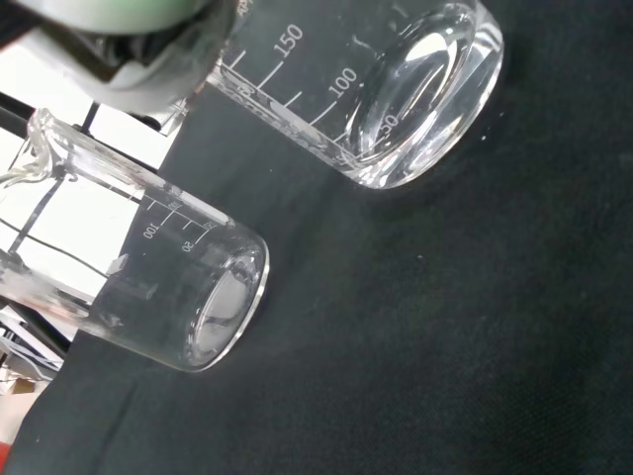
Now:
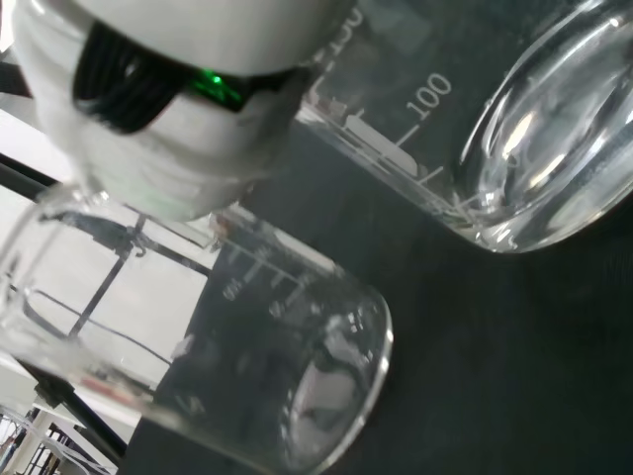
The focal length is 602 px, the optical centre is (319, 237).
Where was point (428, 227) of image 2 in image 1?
[305, 187]
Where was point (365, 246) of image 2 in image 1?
[264, 194]
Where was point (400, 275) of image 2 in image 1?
[283, 223]
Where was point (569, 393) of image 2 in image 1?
[353, 318]
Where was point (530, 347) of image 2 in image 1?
[342, 287]
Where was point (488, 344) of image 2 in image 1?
[322, 283]
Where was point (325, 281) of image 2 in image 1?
[223, 228]
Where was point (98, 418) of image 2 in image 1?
[41, 317]
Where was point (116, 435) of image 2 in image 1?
[59, 333]
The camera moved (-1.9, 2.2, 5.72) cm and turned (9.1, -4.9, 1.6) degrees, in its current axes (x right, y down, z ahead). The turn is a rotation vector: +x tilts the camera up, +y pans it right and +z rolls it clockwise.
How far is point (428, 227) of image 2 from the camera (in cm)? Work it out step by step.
In image 1: (305, 187)
Lens distortion: small
Without the rotation = (305, 187) rotated by (-9.1, 4.9, -1.6) degrees = (357, 283)
Shift in x = 357 - 428 = -71 px
Pixels from centre = 357 - 319 = 38 px
Depth = (focal length * move right - pixels from centre * move ahead) / shift = (602 * (-1.9) - 38 * 5.72) / (-71) = (-1143.8 - 217.36) / (-71) = -1361.16 / (-71) = 19.2 cm
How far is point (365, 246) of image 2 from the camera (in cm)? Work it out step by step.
In image 1: (264, 194)
Lens distortion: small
Without the rotation = (264, 194) rotated by (-9.1, 4.9, -1.6) degrees = (316, 291)
Shift in x = 316 - 365 = -49 px
Pixels from centre = 316 - 319 = -3 px
Depth = (focal length * move right - pixels from centre * move ahead) / shift = (602 * (-1.9) - (-3) * 5.72) / (-49) = (-1143.8 - (-17.16)) / (-49) = -1126.64 / (-49) = 23.0 cm
